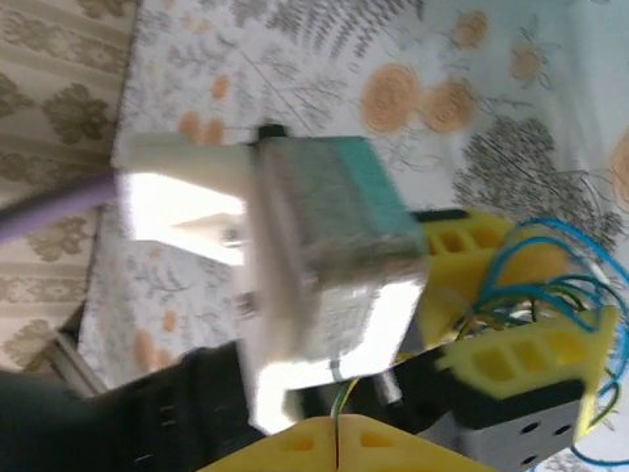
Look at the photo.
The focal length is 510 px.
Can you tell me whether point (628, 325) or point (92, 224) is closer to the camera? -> Point (628, 325).
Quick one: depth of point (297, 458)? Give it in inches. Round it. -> 3 inches.
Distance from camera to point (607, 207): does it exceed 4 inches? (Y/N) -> Y.
